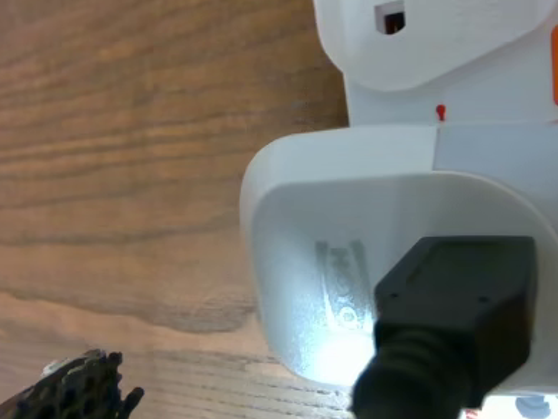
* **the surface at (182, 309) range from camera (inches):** 7.1
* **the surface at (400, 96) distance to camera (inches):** 3.8
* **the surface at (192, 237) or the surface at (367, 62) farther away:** surface at (192, 237)
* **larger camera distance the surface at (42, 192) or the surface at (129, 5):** surface at (42, 192)
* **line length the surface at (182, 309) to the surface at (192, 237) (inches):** 1.2
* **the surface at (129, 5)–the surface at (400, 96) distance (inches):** 4.2
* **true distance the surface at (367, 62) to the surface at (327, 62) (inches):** 1.5
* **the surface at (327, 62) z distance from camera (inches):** 5.2
